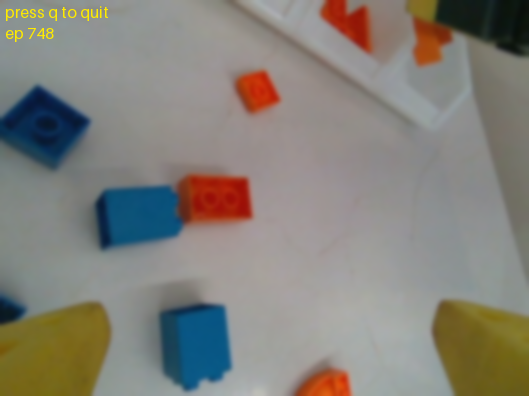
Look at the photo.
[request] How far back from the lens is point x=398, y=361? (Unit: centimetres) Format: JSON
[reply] {"value_cm": 32.7}
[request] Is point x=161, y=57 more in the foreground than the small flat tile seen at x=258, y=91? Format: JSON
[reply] {"value": true}
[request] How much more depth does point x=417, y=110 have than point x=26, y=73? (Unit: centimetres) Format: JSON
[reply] {"value_cm": 19.9}
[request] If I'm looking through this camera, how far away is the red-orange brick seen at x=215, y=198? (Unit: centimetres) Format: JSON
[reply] {"value_cm": 22.8}
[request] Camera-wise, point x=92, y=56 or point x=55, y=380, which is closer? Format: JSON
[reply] {"value": "point x=55, y=380"}
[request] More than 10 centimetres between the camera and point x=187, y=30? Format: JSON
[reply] {"value": true}
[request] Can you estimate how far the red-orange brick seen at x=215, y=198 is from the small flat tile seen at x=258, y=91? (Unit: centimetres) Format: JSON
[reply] {"value_cm": 11.9}
